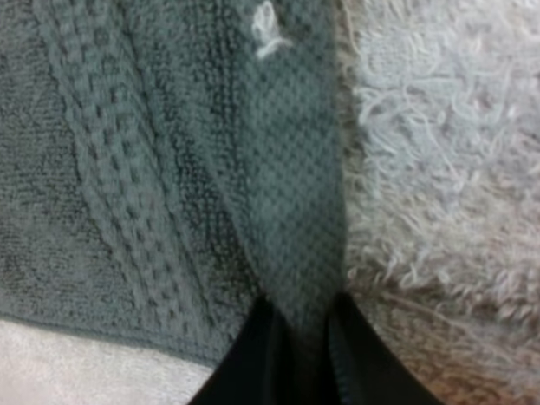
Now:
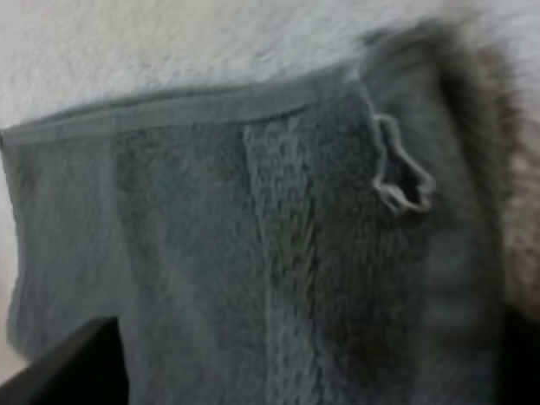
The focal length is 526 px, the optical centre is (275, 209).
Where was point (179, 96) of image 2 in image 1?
out of view
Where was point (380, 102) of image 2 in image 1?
out of view
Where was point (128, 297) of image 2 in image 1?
out of view
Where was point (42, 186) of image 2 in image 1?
out of view
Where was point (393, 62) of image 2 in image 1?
out of view
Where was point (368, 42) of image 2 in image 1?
out of view
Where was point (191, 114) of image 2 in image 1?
out of view
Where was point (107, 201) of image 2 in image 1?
out of view
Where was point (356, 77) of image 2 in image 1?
out of view
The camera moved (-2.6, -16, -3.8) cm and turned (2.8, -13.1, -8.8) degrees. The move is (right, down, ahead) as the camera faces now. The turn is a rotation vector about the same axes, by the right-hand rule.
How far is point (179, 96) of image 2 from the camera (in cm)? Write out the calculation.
Same point in image 1: out of view, so can't triangulate
Depth ~ 16.0 cm
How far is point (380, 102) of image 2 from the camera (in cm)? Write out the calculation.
Same point in image 1: out of view, so can't triangulate
Depth ~ 10.5 cm
